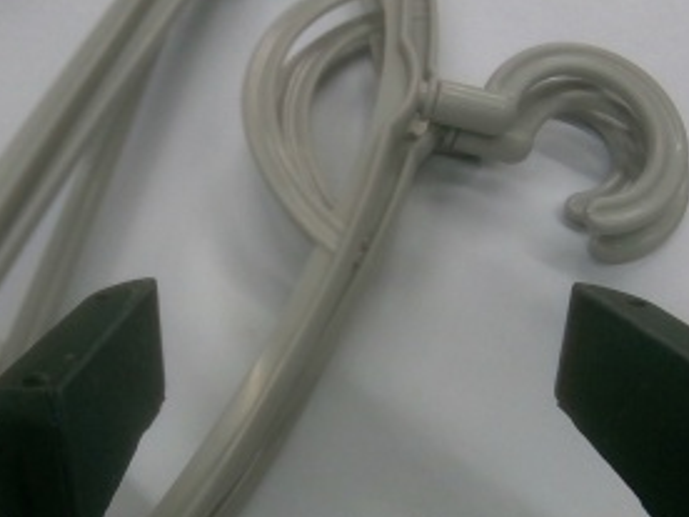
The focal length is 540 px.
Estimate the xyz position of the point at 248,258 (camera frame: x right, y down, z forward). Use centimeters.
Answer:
(-3.1, 0.0, 17.2)

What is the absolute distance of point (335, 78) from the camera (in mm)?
213

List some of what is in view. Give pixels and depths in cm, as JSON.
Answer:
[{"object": "hook", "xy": [607, 133], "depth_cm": 19.7}]

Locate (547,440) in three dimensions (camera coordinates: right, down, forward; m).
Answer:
(0.053, 0.048, 0.144)

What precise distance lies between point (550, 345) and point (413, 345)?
39 millimetres

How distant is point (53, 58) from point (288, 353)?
6.56 inches

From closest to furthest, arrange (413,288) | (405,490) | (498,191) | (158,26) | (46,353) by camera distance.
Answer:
1. (46,353)
2. (405,490)
3. (413,288)
4. (498,191)
5. (158,26)

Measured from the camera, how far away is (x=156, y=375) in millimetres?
92

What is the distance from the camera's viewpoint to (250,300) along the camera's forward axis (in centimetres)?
16.4

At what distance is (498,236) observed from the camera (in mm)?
178

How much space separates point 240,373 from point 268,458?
2.5 centimetres

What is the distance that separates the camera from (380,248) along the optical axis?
172mm

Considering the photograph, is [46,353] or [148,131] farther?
[148,131]

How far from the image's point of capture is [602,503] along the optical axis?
0.136 m

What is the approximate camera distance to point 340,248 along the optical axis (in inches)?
6.13

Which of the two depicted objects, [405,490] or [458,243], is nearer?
[405,490]

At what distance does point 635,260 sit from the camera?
17.4 centimetres

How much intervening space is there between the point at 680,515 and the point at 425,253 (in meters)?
0.108
